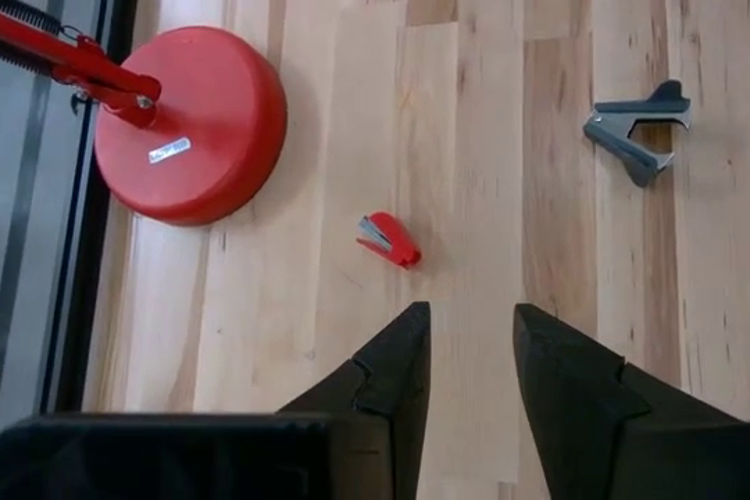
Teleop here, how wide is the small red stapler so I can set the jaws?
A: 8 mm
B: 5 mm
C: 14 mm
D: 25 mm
D: 25 mm

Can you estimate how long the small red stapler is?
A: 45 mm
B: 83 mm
A: 45 mm

